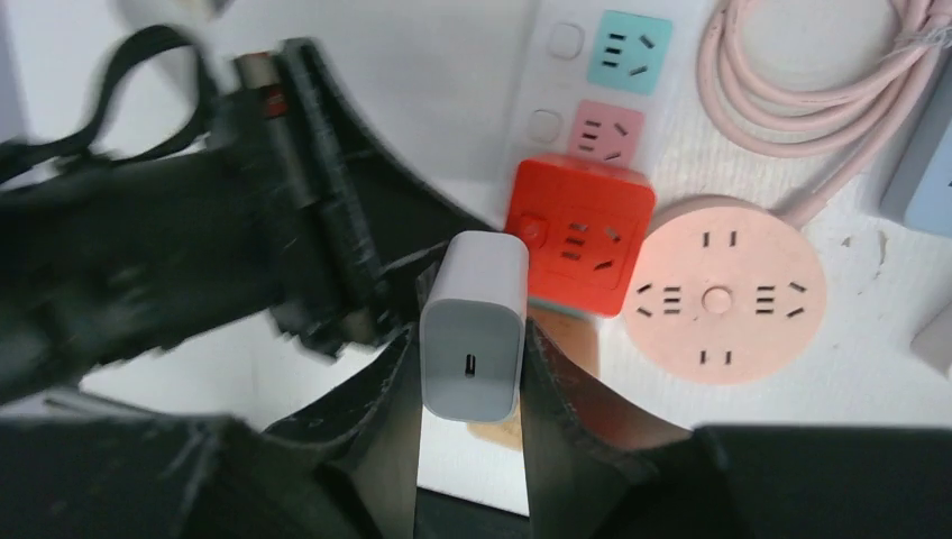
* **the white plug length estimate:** 0.059 metres.
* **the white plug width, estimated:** 0.027 metres.
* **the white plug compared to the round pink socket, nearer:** The white plug.
